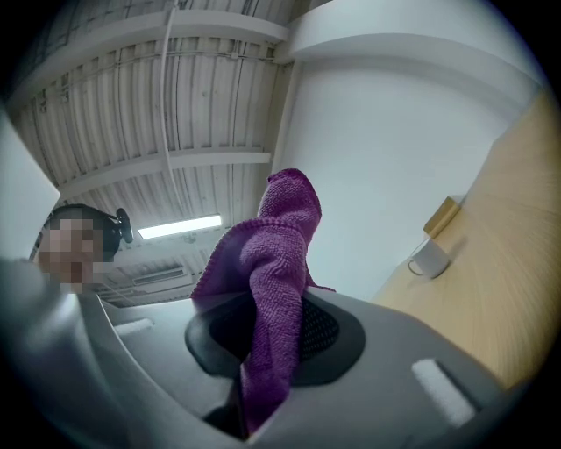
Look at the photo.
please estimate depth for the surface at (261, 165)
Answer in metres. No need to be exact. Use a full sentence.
Measured from the camera, the surface at (261, 165) is 2.0 meters away.
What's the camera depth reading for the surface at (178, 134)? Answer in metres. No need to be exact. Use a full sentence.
The surface at (178, 134) appears at a camera distance of 1.2 meters.
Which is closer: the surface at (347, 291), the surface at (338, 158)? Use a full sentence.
Of the surface at (347, 291) and the surface at (338, 158), nearest the camera position is the surface at (338, 158).
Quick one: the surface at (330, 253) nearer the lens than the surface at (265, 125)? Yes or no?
yes
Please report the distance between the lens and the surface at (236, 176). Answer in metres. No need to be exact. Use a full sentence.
By my estimate, the surface at (236, 176) is 2.0 meters from the camera.
